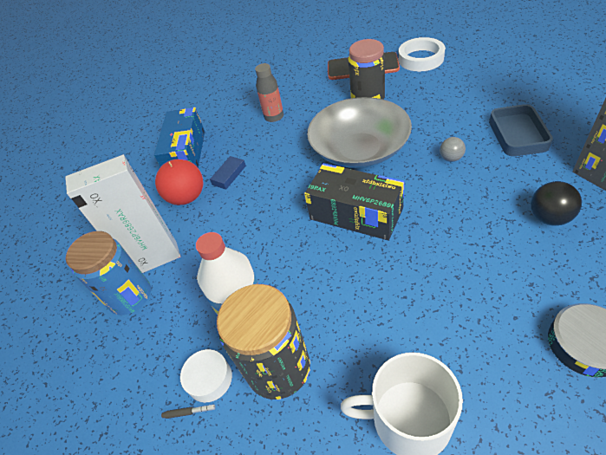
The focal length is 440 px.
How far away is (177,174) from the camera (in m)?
0.756

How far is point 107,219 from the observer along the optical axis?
0.622 metres

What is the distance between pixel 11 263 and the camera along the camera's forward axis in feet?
2.556

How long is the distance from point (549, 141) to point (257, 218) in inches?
20.26

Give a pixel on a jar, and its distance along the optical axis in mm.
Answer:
[108, 272], 596 mm

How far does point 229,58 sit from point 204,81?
0.106 meters

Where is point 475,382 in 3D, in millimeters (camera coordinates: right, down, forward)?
(212, 191, 534)

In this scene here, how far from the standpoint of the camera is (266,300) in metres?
0.479

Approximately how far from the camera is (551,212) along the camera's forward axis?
2.053 ft

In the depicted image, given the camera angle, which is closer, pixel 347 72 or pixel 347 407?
pixel 347 407

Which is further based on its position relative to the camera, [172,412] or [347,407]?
[172,412]

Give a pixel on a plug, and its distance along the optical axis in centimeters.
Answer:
(185, 412), 55.3 centimeters

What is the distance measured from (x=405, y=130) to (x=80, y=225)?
24.68 inches

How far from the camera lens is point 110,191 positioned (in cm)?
59.3

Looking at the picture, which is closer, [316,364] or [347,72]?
[316,364]

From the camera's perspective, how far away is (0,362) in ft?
2.136

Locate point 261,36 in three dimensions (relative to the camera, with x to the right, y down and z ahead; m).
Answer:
(-0.112, -0.510, 1.185)

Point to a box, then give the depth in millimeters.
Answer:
(355, 200), 667 millimeters

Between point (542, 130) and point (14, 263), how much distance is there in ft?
3.173

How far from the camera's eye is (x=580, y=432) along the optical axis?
1.585ft
